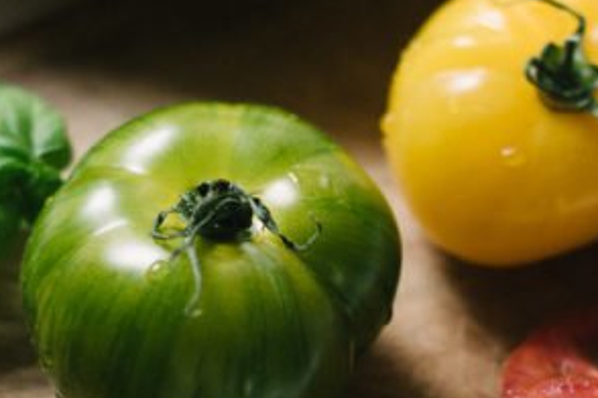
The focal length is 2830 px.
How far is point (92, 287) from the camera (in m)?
0.52
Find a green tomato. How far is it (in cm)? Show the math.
Pixel: (210, 281)
Opposite edges: (60, 394), (359, 169)
Apparent span = √((359 - 60)² + (394 - 169)²) = 374 px
Physical span ≈ 6.9 cm
Depth = focal length × physical span / apparent span = 2830 × 6.9 / 374 = 52.2 cm
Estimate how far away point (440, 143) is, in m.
0.56
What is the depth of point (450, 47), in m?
0.56
